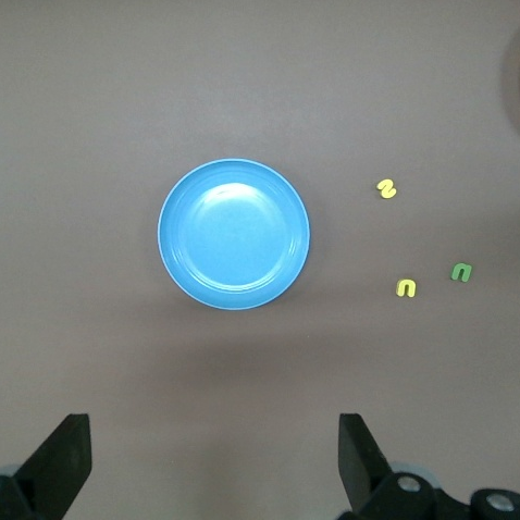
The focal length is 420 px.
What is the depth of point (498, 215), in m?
0.563
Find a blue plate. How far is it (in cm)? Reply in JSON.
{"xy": [233, 231], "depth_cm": 56.5}
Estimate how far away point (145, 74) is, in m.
0.541
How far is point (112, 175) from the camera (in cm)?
56.3
